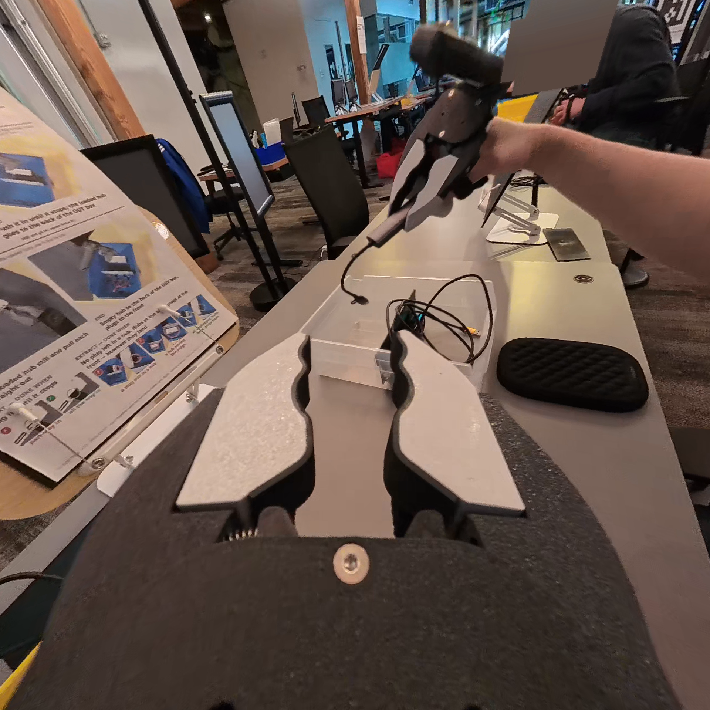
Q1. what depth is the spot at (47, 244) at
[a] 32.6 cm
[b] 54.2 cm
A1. a

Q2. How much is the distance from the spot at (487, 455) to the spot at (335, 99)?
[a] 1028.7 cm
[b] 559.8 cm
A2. b

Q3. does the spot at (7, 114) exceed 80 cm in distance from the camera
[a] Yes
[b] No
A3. b

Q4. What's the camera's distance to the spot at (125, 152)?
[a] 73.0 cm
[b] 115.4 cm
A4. a

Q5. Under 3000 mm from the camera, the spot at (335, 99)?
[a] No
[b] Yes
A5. a

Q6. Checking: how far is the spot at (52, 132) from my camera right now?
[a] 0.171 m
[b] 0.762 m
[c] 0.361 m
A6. c

